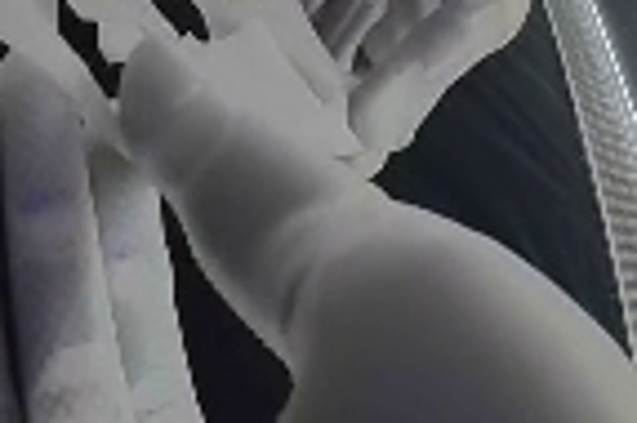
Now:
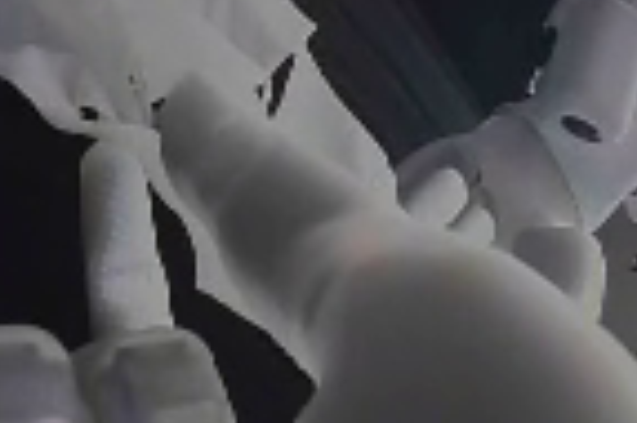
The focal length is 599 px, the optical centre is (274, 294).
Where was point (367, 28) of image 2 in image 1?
out of view
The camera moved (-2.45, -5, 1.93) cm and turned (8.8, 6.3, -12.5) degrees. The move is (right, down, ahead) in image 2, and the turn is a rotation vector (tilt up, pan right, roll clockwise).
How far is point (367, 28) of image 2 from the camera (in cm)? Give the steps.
Match in image 1: out of view, so can't triangulate
Depth ≈ 191.6 cm
